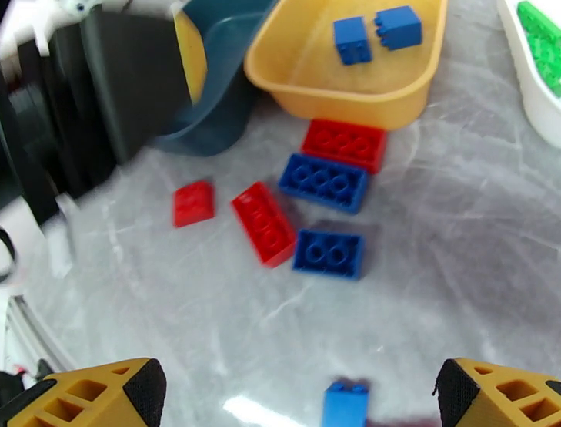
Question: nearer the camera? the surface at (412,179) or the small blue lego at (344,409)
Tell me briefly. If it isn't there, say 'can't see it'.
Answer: It looks like the small blue lego at (344,409) is nearer.

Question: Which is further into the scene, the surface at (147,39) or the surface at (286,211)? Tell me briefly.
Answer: Probably the surface at (286,211).

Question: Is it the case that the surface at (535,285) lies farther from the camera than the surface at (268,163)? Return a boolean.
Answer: false

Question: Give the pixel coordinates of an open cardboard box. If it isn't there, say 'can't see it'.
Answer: can't see it

